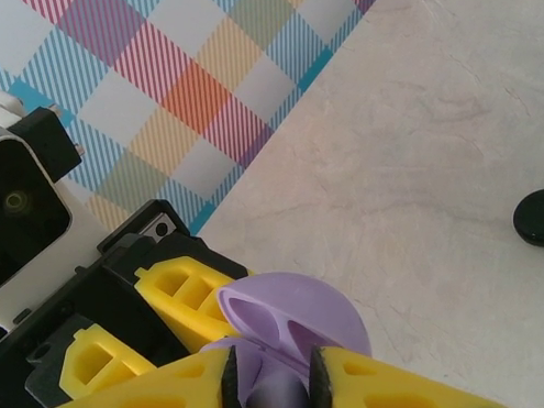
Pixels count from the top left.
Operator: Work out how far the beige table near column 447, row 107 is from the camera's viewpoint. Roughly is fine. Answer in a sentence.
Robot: The distance between the lens and the beige table near column 447, row 107 is 19in.
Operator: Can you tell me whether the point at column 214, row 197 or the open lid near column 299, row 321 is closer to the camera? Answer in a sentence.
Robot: Depth-wise, of the point at column 214, row 197 and the open lid near column 299, row 321, the nearer is the open lid near column 299, row 321.
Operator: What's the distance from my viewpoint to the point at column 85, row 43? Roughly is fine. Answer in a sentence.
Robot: The camera depth at the point at column 85, row 43 is 24in.
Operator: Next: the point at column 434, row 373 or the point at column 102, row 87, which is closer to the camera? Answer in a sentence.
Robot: Of the point at column 434, row 373 and the point at column 102, row 87, nearest the camera position is the point at column 434, row 373.
